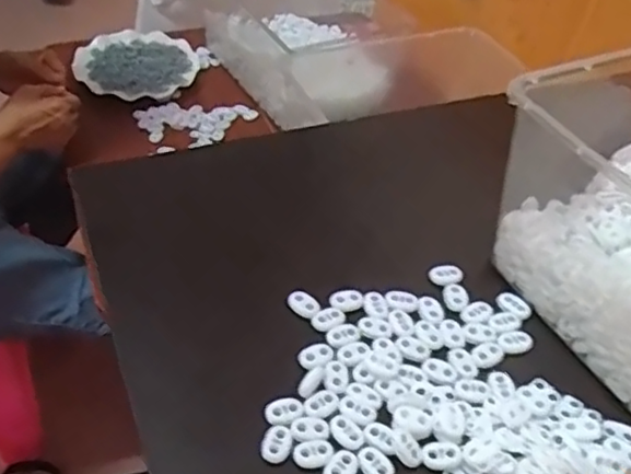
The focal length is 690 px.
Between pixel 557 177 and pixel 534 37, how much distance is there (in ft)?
1.45

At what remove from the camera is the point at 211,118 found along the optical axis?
0.98m

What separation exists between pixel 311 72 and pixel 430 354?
542mm

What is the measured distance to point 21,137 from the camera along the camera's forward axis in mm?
817

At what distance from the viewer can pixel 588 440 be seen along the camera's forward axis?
16.34 inches

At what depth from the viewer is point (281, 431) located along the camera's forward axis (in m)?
0.40

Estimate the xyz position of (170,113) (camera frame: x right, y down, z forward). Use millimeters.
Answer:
(-209, -178, 973)

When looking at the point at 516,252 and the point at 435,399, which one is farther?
the point at 516,252

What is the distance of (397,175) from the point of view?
0.70 m

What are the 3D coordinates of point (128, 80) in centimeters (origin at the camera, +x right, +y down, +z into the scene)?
(-28.1, -23.5, 101.1)

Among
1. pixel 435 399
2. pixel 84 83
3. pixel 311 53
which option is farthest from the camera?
pixel 84 83

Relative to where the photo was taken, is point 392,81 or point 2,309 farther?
point 392,81

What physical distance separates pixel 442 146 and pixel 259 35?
565mm

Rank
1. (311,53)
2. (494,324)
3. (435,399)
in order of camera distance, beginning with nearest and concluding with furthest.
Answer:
(435,399), (494,324), (311,53)

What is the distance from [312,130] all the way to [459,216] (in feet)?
0.61

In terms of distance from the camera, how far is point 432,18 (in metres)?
1.28

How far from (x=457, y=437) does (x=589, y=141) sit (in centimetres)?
38.5

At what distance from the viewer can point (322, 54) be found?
883 mm

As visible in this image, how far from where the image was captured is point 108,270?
23.22 inches

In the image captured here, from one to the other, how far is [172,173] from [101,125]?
43.5 centimetres

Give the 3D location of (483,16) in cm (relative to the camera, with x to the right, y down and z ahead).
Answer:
(23.6, -31.1, 98.7)

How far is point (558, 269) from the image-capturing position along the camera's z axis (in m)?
0.47

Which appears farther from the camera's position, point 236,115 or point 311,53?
point 236,115
